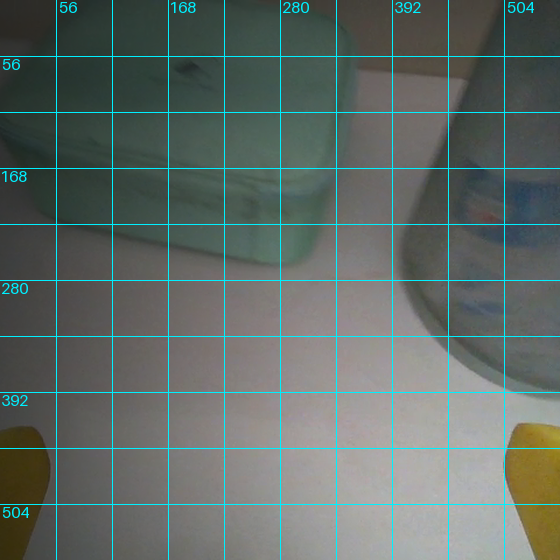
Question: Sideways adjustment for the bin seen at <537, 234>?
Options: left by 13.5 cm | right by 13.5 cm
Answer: right by 13.5 cm

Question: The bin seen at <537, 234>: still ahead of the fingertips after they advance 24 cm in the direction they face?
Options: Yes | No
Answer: No

